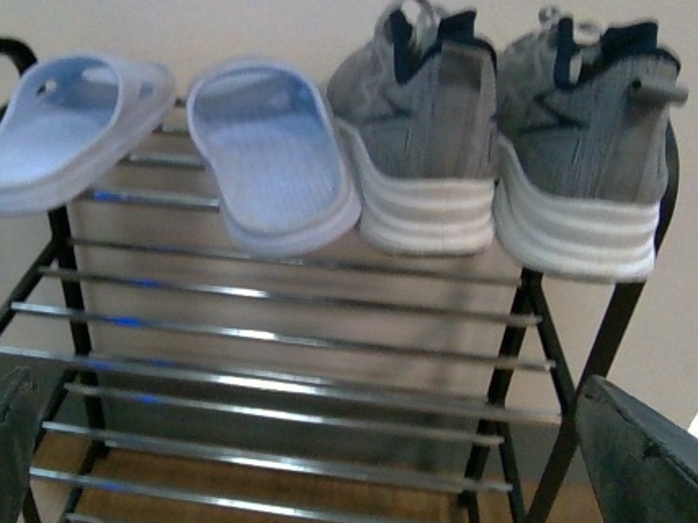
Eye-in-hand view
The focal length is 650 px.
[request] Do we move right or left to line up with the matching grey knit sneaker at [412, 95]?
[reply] Right.
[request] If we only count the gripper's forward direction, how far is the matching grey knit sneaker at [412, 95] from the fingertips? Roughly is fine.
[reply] 27cm.
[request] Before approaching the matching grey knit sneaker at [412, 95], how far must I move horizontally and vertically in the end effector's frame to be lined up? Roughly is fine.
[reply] Right: 8cm / down: 4cm.
